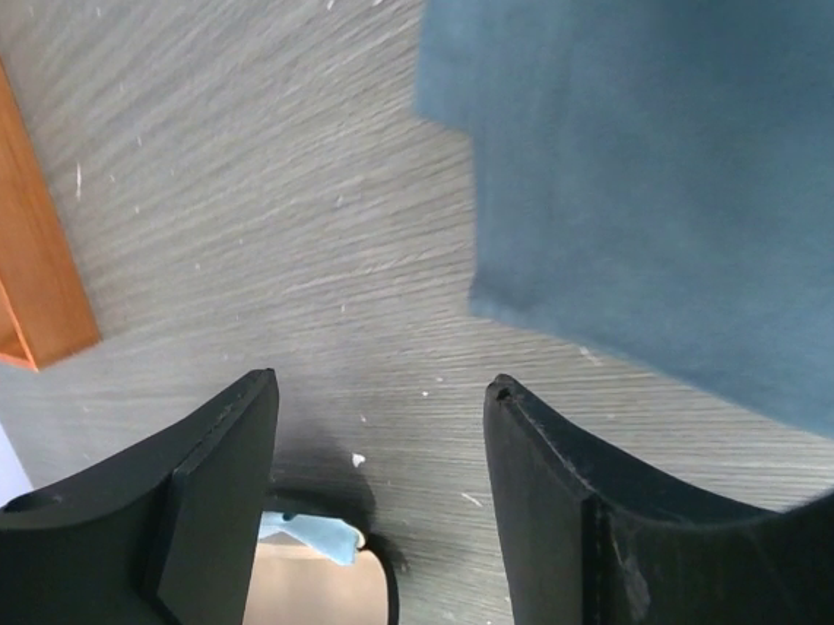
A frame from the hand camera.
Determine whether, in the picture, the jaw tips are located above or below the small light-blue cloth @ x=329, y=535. above
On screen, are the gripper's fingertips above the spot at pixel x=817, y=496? yes
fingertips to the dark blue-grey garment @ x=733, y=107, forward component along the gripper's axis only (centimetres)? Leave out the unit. 5.0
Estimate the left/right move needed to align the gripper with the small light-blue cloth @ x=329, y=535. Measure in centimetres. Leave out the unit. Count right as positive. -2.5
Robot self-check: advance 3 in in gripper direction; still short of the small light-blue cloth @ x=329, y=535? no
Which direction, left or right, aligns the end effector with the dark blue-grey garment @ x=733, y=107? right
